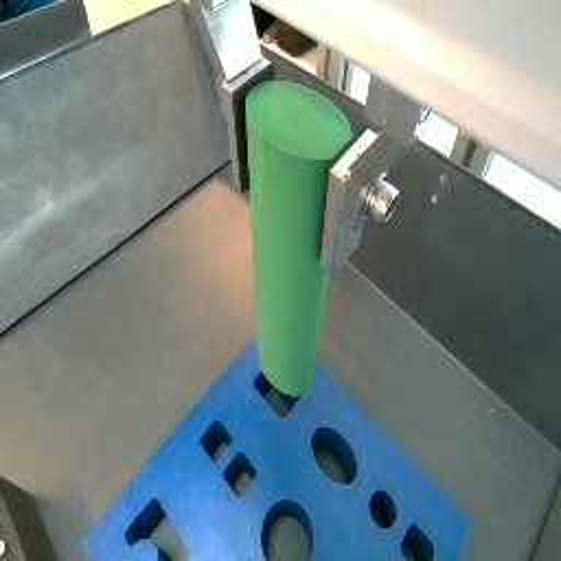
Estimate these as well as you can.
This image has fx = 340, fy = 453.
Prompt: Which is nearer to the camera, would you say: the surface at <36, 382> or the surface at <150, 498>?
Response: The surface at <150, 498>.

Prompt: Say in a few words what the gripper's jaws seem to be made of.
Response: Grey metal

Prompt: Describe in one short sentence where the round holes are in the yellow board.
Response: The board with round holes is blue, not yellow, and they are mostly toward its right side and near edge.

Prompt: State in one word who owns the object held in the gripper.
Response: Unknown

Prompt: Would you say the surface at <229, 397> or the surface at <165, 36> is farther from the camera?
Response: The surface at <165, 36>.

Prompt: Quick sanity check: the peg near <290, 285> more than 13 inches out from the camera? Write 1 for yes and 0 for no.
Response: 0

